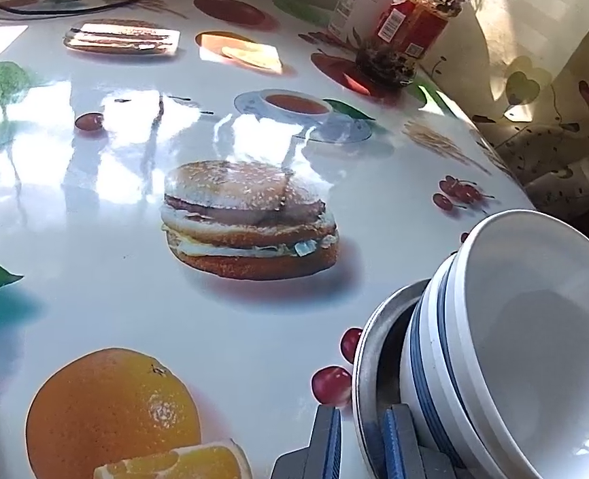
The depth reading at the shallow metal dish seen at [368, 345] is 137 millimeters.
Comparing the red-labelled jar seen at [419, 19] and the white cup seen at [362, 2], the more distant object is the white cup.
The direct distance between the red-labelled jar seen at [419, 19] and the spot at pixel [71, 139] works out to 318 millimeters.
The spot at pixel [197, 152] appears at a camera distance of 231 millimeters.
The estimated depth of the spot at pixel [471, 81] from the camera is 539 millimeters.
